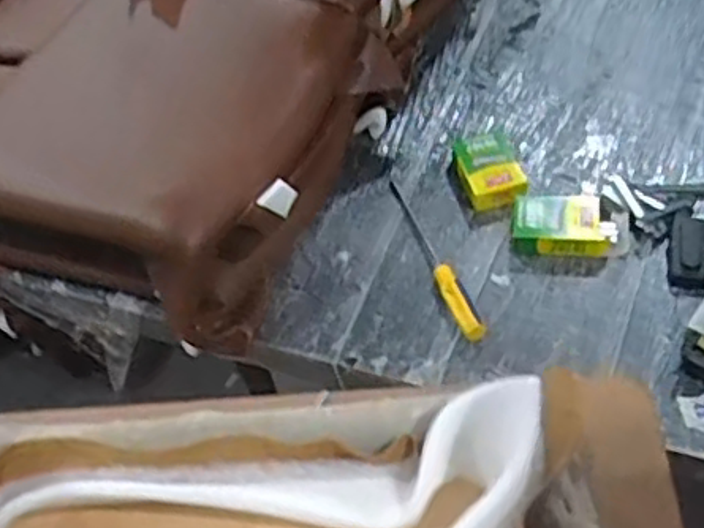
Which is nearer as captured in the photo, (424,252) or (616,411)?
(616,411)

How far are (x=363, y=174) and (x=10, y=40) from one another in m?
1.093

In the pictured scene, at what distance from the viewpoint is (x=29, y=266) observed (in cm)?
119.1

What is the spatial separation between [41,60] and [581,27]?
85.1 cm

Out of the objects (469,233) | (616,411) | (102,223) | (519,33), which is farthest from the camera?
(519,33)

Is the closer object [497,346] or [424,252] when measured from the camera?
[497,346]

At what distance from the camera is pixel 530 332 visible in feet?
3.478

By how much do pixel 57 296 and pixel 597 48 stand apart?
867 millimetres

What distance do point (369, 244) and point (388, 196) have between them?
0.090 metres

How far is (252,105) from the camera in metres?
1.153

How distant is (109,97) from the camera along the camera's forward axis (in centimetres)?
126.0

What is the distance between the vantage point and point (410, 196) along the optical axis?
48.12 inches

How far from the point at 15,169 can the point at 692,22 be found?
104.6 centimetres

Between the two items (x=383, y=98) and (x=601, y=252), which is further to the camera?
(x=383, y=98)

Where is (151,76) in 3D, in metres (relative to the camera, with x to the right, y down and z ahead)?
(-0.271, -0.255, 1.230)

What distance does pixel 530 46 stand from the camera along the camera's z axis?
4.592 ft

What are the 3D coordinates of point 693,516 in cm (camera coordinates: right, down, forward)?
(38.2, 28.3, 95.3)

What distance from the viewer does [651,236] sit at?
110.2cm

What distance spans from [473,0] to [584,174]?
16.47 inches

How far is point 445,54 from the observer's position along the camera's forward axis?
1.394 m

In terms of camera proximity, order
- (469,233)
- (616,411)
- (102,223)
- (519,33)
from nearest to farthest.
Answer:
(616,411), (102,223), (469,233), (519,33)

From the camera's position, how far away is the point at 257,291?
3.738 feet

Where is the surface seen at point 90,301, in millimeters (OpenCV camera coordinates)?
(-338, 48, 1184)
